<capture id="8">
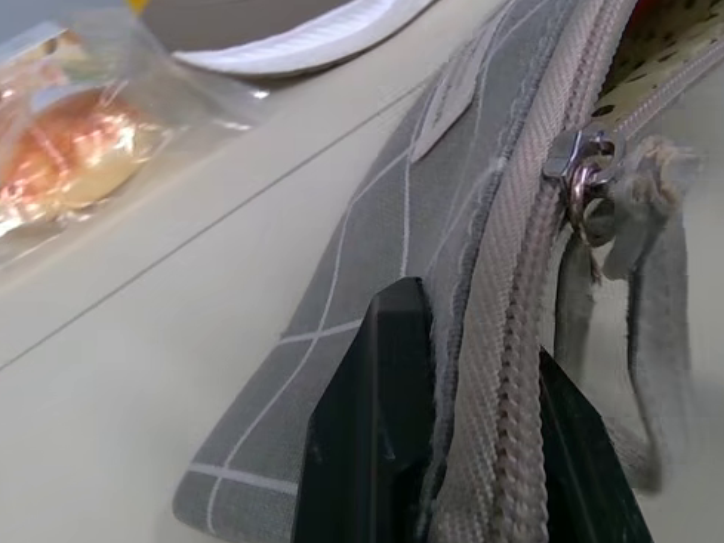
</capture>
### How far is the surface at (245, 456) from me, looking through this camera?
13.3 cm

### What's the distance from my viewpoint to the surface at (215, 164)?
28.8 cm

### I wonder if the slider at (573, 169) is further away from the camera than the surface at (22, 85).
no

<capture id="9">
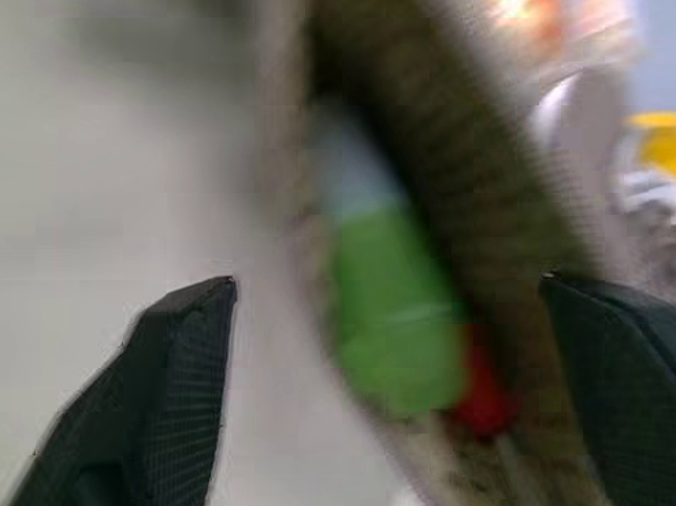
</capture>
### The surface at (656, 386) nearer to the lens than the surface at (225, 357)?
yes

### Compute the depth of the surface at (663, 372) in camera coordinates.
6.5 cm

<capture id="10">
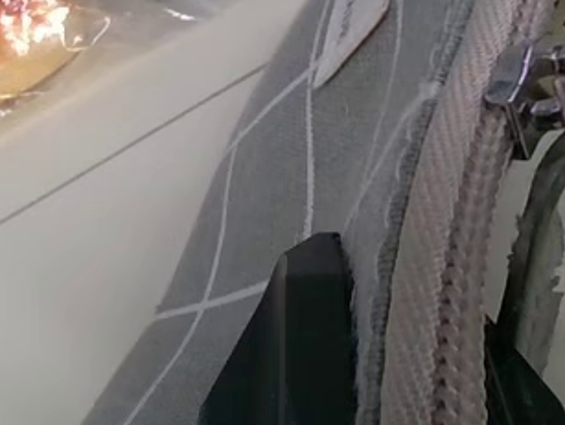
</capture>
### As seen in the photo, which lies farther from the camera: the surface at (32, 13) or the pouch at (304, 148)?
the surface at (32, 13)

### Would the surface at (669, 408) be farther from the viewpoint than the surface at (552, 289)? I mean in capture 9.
no

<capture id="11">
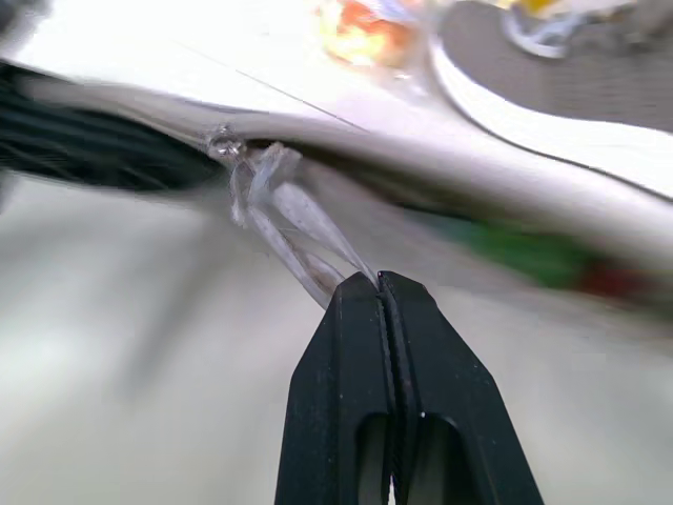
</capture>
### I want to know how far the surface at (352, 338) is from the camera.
6.8 cm

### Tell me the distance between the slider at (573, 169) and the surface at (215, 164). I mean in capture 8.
24.1 cm

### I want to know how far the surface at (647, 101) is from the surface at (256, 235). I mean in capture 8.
16.2 cm

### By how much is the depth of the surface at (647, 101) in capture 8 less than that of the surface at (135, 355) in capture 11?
7.8 cm

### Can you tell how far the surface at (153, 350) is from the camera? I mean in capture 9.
6.9 cm

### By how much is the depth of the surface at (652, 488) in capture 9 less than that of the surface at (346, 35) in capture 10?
6.5 cm

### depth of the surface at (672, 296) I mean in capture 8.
7.7 cm

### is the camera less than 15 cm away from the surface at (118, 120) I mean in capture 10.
no

